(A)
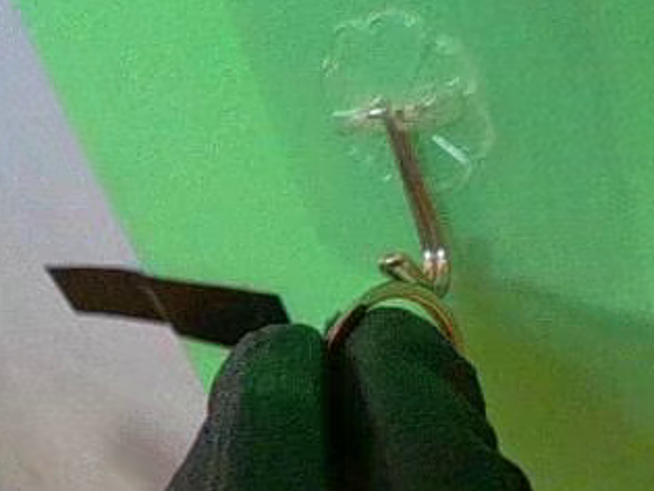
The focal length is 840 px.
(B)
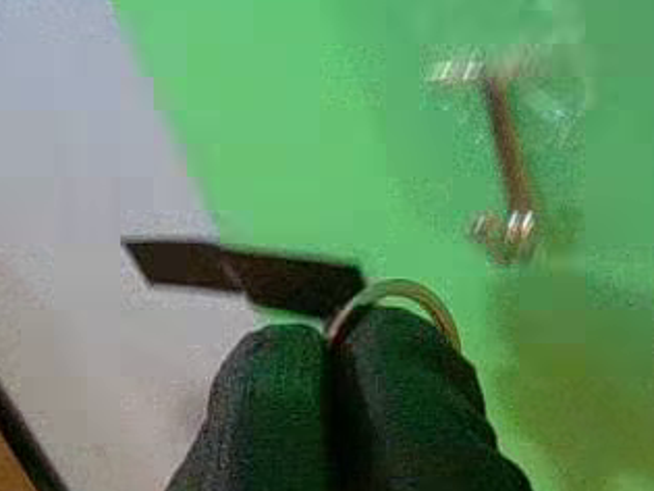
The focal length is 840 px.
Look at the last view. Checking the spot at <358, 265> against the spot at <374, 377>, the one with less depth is the spot at <374, 377>.
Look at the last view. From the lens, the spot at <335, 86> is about 4.9 inches away.
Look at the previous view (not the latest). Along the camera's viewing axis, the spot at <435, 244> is 4.3 inches out.
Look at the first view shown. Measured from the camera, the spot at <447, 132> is 3.9 inches away.
